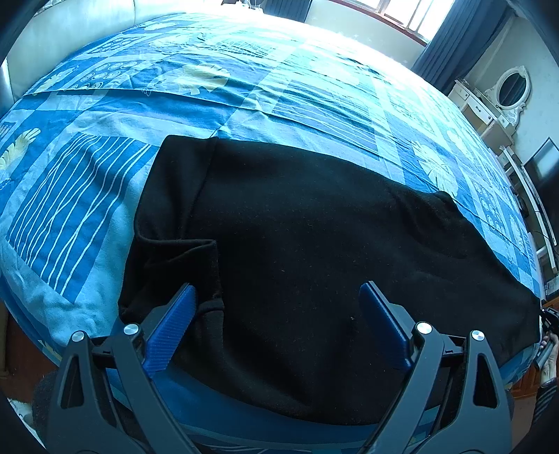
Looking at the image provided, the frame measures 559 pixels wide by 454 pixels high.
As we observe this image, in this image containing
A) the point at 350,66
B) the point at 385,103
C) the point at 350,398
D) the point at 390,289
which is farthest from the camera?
the point at 350,66

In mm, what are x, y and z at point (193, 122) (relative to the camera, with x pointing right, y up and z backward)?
(-93, 113, -201)

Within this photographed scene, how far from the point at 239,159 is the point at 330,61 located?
0.52m

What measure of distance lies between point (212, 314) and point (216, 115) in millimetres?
207

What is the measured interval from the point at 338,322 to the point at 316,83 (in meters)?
0.37

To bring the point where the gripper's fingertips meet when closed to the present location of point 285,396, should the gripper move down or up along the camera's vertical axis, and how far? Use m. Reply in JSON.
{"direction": "down", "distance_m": 0.060}

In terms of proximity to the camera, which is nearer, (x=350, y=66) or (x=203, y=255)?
(x=203, y=255)

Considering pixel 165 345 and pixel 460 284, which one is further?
pixel 460 284

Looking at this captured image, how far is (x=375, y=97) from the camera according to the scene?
373 millimetres

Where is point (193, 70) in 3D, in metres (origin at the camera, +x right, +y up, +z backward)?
(-0.141, 0.254, -0.264)

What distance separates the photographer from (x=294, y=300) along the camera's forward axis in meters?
0.12

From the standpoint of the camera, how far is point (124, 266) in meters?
0.12

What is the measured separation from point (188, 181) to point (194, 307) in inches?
3.20

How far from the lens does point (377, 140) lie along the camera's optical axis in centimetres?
26.4

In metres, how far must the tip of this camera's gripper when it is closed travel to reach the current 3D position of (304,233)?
0.03

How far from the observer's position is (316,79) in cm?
33.7

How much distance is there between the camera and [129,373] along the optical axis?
0.135 feet

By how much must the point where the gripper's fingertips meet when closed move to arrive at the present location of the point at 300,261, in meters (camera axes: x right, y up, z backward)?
(0.013, 0.014, 0.007)

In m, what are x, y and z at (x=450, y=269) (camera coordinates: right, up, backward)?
(0.177, -0.045, -0.167)

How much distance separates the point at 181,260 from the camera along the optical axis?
0.11m

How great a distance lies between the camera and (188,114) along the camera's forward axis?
208 mm

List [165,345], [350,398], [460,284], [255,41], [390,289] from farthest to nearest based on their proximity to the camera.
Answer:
1. [255,41]
2. [460,284]
3. [390,289]
4. [350,398]
5. [165,345]

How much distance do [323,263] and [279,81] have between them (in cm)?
30.5

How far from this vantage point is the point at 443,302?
0.14 meters

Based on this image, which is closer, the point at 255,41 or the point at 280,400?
the point at 280,400

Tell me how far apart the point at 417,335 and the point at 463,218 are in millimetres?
249

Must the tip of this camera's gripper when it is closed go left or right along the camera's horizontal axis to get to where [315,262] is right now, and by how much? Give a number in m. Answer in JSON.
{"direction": "right", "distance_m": 0.022}
